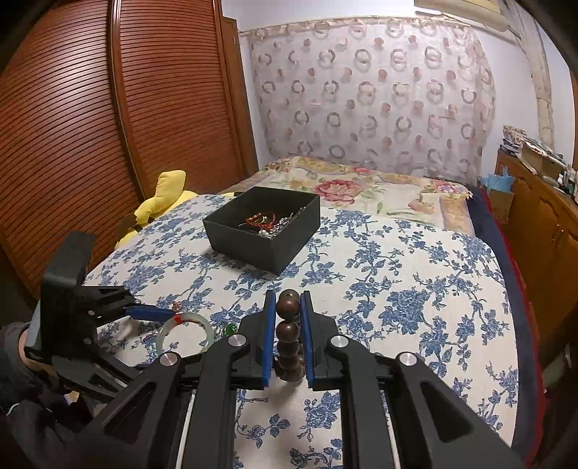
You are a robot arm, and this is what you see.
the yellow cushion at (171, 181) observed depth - 67.2 centimeters
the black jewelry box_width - 14.6 centimeters
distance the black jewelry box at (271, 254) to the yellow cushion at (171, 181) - 60.5 centimeters
